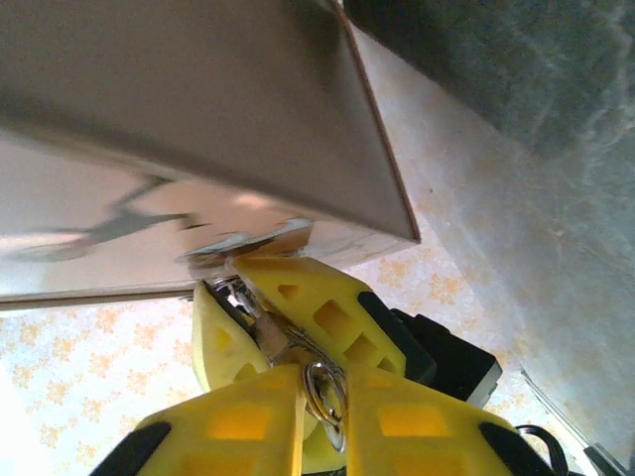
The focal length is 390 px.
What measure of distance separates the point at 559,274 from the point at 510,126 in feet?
0.29

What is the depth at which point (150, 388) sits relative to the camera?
69.9cm

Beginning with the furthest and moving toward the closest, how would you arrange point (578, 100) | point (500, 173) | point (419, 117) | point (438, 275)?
point (438, 275) → point (419, 117) → point (500, 173) → point (578, 100)

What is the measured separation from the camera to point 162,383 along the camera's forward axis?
69.7 cm

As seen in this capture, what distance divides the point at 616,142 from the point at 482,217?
17.2 cm

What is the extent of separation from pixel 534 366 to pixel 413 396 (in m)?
0.46

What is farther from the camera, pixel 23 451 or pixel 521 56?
pixel 23 451

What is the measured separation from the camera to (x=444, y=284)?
669 mm

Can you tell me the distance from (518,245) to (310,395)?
174 millimetres

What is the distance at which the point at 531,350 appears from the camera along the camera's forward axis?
40.2 cm

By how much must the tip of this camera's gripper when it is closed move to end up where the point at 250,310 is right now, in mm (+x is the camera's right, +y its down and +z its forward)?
(-20, -14, 16)

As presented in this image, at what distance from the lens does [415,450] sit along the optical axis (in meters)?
0.06

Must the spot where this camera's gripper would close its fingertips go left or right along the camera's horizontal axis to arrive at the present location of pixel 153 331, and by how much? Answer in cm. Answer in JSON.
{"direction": "left", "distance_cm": 31.0}

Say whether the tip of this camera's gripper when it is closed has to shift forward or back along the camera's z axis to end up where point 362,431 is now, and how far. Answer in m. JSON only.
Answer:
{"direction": "back", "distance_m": 0.032}

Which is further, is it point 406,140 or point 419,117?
point 406,140

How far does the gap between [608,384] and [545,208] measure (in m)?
0.14

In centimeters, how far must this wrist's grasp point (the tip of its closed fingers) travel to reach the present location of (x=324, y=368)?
0.4

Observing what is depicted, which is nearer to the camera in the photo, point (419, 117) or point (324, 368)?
point (324, 368)

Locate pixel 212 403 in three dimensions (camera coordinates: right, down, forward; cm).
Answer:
(-2.0, 3.1, 7.1)

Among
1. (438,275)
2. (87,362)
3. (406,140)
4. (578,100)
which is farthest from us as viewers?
(87,362)

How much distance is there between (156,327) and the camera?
0.71m

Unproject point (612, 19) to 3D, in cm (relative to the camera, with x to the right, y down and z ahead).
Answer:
(5.5, -4.1, 7.3)

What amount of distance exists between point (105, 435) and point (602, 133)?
33.93 inches

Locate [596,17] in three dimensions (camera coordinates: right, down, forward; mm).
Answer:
(55, -43, 76)

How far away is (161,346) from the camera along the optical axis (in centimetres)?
70.5

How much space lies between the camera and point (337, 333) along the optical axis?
0.370 feet

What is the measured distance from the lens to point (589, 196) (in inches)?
4.65
